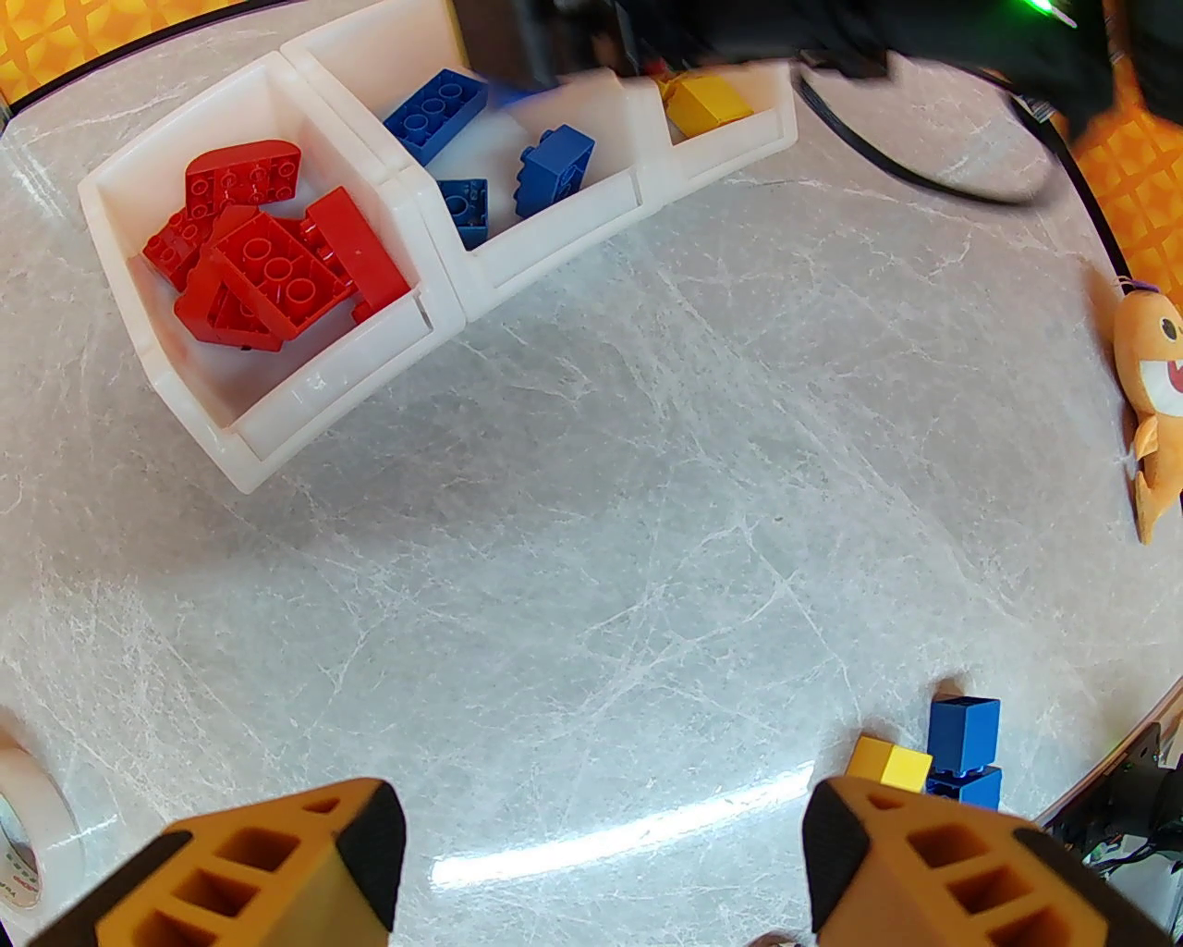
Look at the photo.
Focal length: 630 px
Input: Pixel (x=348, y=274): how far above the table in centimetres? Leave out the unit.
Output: 4.1
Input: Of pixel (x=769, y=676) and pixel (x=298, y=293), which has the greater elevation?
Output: pixel (x=298, y=293)
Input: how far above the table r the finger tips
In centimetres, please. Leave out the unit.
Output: 17.6
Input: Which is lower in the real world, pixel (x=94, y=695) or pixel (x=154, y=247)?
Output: pixel (x=94, y=695)
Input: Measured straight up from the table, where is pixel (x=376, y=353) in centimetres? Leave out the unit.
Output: 3.8
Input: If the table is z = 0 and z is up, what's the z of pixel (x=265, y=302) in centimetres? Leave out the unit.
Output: 4.8
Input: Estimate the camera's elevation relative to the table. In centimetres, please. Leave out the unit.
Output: 27.3
